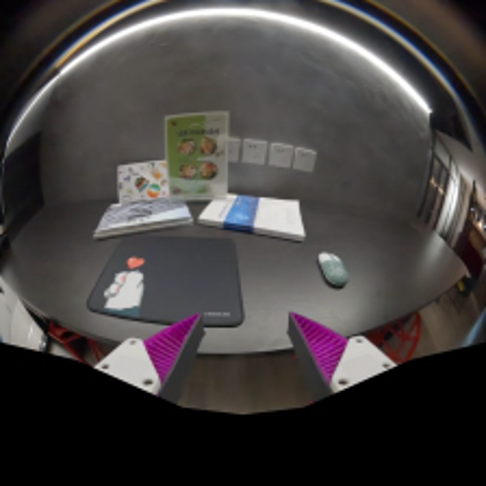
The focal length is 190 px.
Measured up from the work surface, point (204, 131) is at 26cm.
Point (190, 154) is 18cm above the work surface.
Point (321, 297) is 0cm above the work surface.
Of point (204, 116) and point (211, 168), point (204, 116) is higher.
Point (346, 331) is 0cm above the work surface.
